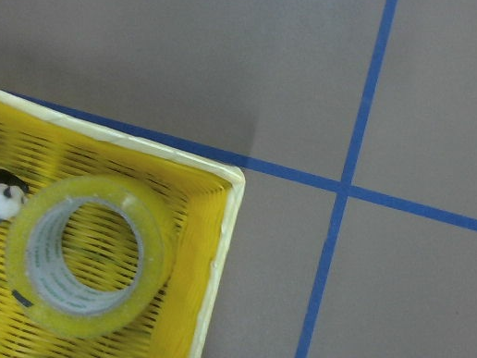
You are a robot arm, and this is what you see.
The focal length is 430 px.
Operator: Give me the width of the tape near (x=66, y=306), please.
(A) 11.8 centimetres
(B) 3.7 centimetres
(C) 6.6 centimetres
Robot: A
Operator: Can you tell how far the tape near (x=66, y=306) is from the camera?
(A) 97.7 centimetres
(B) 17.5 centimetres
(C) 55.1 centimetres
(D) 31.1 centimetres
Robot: D
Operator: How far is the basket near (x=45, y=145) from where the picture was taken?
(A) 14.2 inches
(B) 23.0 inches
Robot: A
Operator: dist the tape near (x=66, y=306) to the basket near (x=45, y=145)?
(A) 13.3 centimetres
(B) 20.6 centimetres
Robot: A
